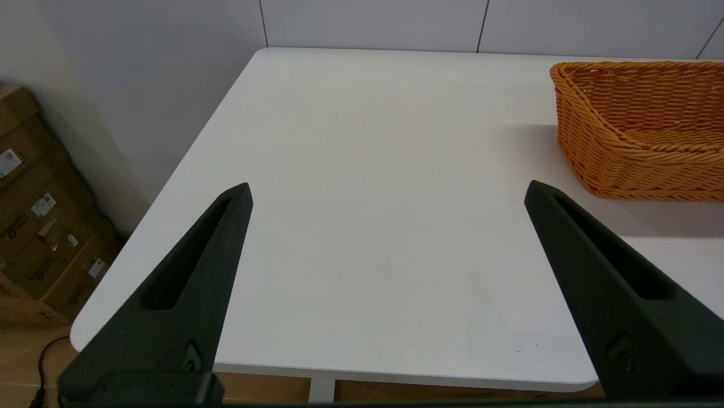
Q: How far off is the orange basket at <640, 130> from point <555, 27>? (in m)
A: 0.272 m
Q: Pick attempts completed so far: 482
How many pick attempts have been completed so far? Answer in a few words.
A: 482 pick attempts
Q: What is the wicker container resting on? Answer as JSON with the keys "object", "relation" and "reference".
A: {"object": "wicker container", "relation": "on", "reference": "white table"}
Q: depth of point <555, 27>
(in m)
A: 0.654 m
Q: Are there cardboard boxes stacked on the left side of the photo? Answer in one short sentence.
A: Yes, cardboard boxes are stacked on the left.
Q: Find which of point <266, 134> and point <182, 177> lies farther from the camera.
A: Point <266, 134>
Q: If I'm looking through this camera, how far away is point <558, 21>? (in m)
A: 0.646 m
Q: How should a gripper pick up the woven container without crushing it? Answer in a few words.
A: Grip its rim gently
